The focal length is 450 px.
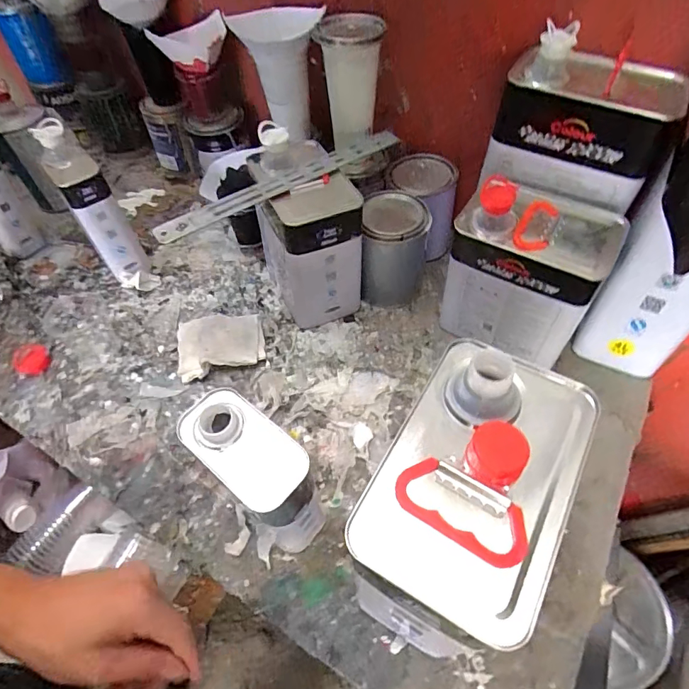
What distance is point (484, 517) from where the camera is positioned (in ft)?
0.833

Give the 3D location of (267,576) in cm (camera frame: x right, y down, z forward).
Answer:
(-8.1, 24.6, 47.5)

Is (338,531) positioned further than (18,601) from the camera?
Yes

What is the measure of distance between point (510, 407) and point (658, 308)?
1.115ft

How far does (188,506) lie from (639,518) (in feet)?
2.764

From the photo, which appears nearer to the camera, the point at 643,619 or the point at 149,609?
the point at 149,609

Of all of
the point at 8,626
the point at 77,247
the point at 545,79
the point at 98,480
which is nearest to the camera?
the point at 8,626

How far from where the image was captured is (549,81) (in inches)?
18.81

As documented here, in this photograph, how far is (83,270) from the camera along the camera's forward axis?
2.480 feet

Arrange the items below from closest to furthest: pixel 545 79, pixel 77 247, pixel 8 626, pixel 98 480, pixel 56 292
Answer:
1. pixel 8 626
2. pixel 545 79
3. pixel 98 480
4. pixel 56 292
5. pixel 77 247

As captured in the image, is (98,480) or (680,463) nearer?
(98,480)

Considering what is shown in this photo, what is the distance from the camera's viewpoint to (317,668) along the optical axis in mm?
1098

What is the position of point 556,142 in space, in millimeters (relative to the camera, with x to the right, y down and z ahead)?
(229, -219, 485)

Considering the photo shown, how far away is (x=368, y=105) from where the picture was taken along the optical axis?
2.205ft

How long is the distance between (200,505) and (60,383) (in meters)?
0.279

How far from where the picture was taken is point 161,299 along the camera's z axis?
2.309 ft

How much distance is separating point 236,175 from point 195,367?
336 millimetres

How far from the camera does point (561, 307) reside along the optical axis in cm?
48.9

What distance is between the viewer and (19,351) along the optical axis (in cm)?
65.3

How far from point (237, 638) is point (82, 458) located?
0.857 m

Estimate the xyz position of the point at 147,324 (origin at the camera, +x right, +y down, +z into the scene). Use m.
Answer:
(-0.294, -0.030, 0.668)

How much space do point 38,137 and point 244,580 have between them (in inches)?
23.76

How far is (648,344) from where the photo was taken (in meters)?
0.543
